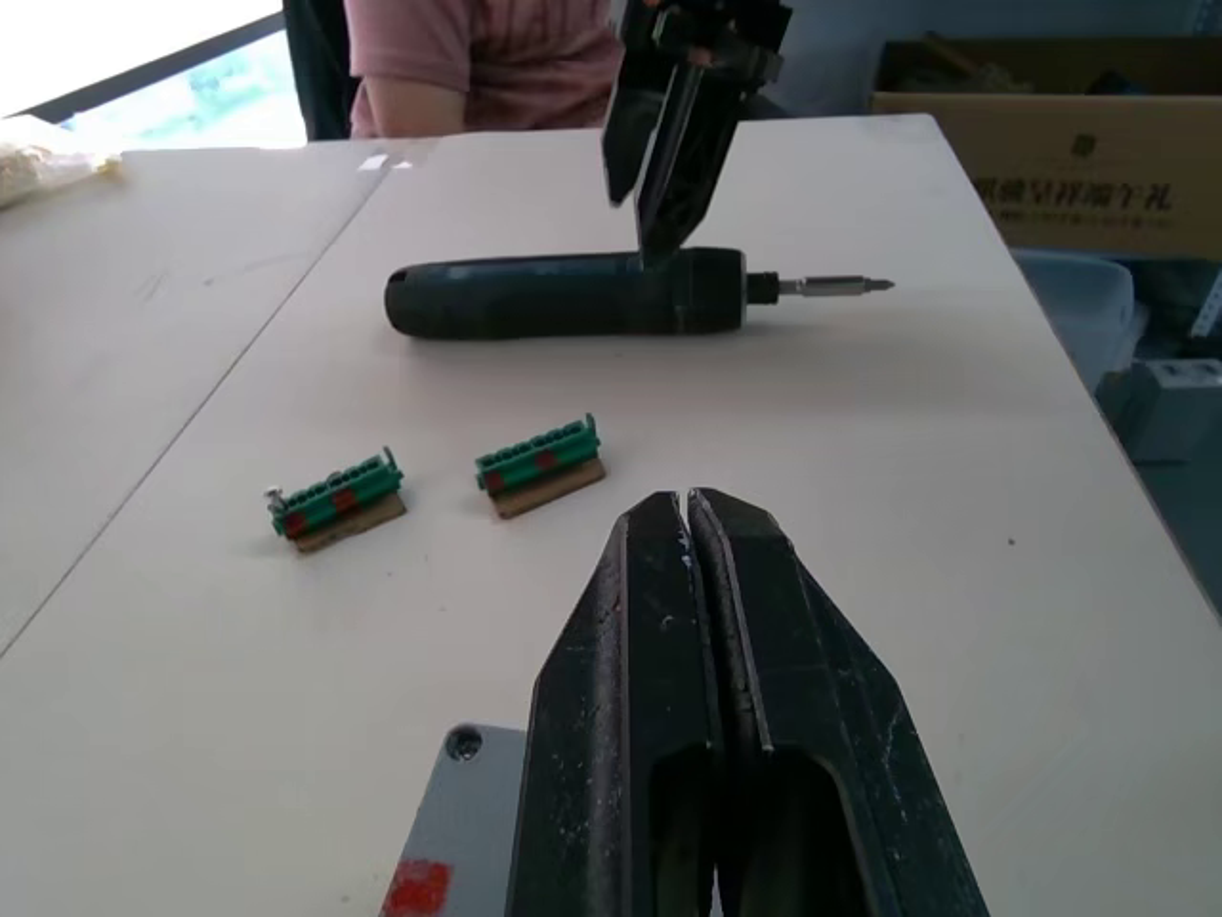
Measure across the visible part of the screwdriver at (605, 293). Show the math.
True size ~ 25.0 cm
Opposite edges: (386, 300), (892, 285)
Apparent size = sqrt((892 - 386)**2 + (300 - 285)**2) = 506 px
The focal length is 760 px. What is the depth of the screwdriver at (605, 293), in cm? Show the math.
Depth = focal length * true size / apparent size = 760 * 25.0 / 506 = 37.5 cm
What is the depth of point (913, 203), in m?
0.458
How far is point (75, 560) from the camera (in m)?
0.288
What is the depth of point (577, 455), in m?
0.289
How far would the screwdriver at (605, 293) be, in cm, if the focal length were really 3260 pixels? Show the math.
Depth = focal length * true size / apparent size = 3260 * 25.0 / 506 = 161.1 cm
